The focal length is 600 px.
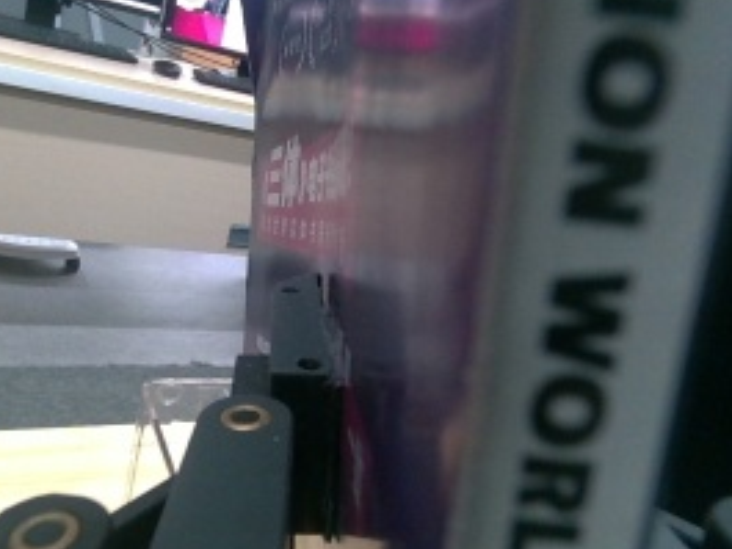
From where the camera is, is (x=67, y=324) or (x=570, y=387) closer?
(x=570, y=387)

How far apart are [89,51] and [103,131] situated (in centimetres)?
28.3

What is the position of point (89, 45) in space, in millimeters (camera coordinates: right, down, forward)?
(-708, -591, 1468)

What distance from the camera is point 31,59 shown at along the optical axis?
3.882 ft

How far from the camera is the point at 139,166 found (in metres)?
1.382

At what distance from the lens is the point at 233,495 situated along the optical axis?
0.063 meters

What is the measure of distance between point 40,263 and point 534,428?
6.861ft

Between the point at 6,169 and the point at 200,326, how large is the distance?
0.756 metres

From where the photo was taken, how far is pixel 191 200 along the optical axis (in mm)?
1489

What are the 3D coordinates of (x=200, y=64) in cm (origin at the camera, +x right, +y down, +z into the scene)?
(-48.7, -61.7, 172.3)

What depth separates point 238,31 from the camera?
69.11 inches

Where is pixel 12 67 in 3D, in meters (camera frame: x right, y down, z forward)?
(-0.719, -0.425, 1.143)

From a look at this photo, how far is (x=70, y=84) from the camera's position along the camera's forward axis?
3.979 ft

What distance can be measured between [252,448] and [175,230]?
4.972 ft

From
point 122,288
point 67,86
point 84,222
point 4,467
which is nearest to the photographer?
point 4,467

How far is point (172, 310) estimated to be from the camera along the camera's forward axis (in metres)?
1.855

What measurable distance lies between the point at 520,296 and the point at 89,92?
1.398 m

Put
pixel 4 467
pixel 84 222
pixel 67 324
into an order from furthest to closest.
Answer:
pixel 67 324 > pixel 84 222 > pixel 4 467

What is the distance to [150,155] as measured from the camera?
1.384 metres

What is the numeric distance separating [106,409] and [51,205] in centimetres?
50.0

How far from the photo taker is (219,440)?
7.1 cm

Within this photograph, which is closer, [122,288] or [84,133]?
[84,133]
